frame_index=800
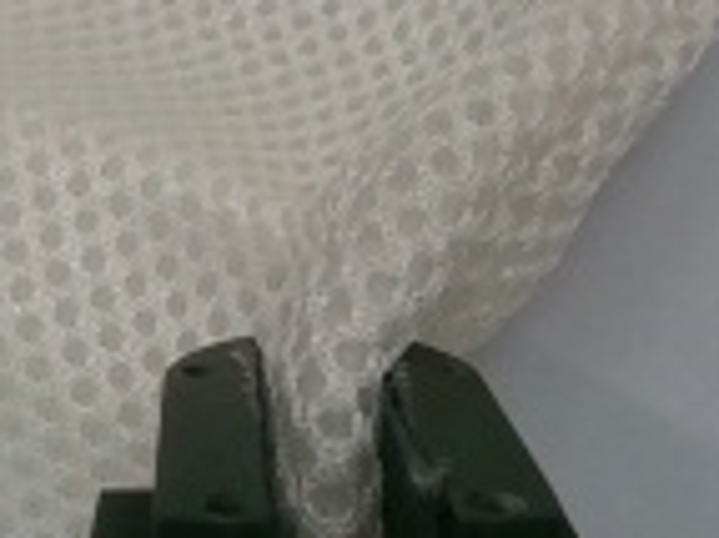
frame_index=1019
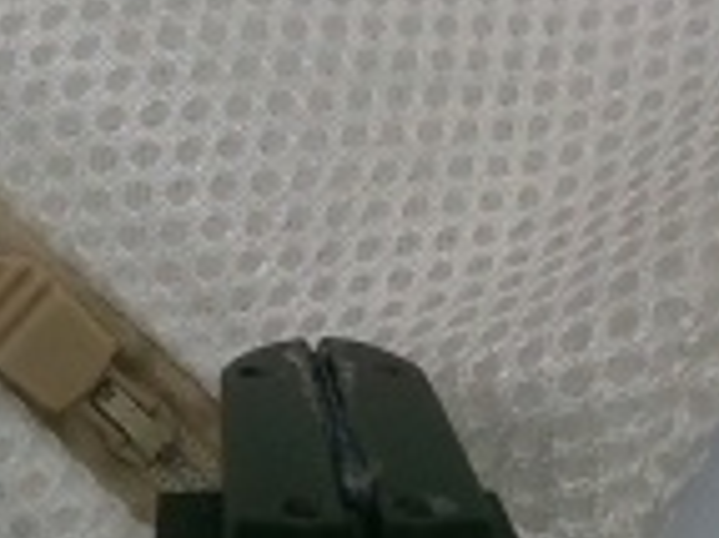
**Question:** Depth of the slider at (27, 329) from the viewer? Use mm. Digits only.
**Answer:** 98

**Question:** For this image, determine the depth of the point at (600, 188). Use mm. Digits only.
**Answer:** 106

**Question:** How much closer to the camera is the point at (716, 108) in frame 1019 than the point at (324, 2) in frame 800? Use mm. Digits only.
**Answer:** 29

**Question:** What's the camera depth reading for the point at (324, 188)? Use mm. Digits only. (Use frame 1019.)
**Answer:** 108

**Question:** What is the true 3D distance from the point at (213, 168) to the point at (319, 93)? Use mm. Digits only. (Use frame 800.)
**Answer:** 16

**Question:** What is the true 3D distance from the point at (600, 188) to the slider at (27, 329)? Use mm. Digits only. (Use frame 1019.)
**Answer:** 55

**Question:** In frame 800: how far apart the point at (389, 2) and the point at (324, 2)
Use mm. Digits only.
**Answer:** 8

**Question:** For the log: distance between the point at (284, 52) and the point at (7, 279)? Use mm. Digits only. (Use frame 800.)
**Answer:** 43

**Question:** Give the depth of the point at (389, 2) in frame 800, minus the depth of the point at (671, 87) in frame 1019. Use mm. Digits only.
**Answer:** 24

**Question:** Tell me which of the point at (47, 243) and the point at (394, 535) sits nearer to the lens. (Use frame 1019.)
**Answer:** point at (394, 535)

